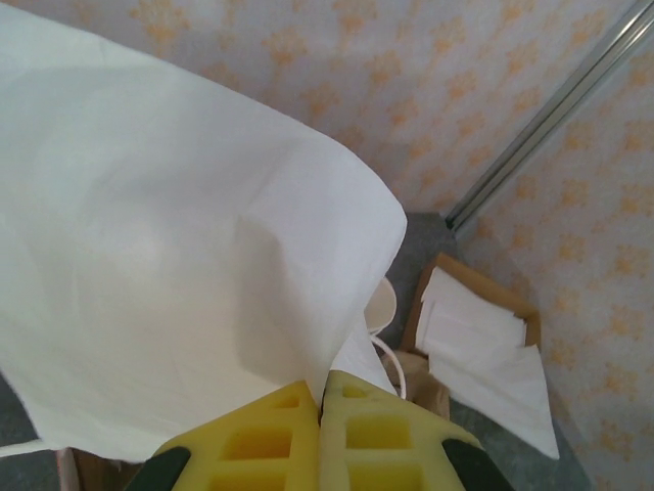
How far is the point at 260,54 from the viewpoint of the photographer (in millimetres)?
487

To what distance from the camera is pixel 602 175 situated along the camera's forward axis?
63.7cm

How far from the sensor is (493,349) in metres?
0.660

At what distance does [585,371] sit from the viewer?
2.189 ft

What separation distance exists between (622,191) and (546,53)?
241 mm

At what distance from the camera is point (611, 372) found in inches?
24.83

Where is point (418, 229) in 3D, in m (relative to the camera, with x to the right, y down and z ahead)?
(0.198, -0.034, 0.824)

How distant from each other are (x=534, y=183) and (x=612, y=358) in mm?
322

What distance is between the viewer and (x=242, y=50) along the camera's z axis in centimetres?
47.7

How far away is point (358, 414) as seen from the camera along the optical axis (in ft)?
0.232

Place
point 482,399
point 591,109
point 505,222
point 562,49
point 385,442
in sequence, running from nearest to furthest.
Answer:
point 385,442, point 482,399, point 562,49, point 591,109, point 505,222

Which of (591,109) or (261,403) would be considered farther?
(591,109)

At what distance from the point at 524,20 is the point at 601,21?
0.430 ft

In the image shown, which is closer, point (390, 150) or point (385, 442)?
point (385, 442)

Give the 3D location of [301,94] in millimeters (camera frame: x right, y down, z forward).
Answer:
(-27, -208, 549)

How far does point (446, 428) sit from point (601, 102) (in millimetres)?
754

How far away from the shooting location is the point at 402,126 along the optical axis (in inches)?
25.58

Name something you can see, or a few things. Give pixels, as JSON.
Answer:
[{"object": "soft white paper sheet", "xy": [185, 287]}]
